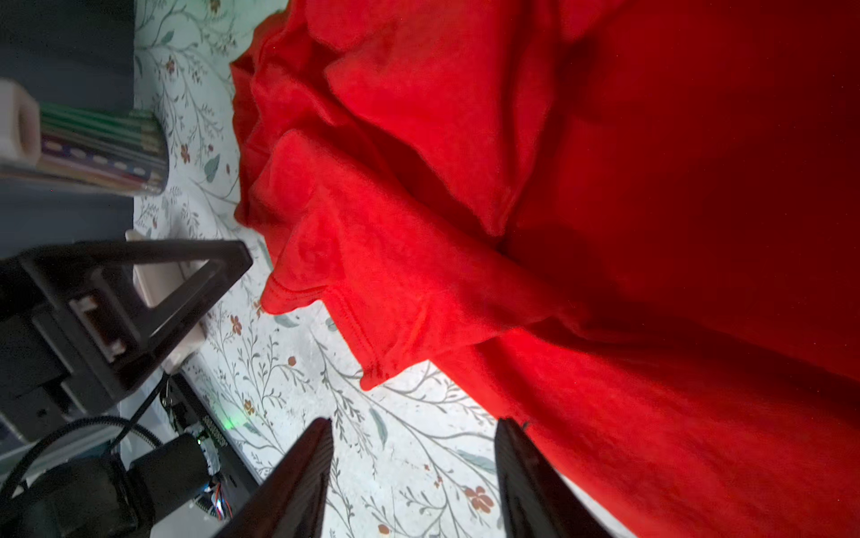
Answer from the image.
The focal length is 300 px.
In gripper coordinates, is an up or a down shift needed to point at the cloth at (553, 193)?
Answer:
up
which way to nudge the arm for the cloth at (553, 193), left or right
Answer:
right
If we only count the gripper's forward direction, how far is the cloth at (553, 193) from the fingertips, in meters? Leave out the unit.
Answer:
0.058
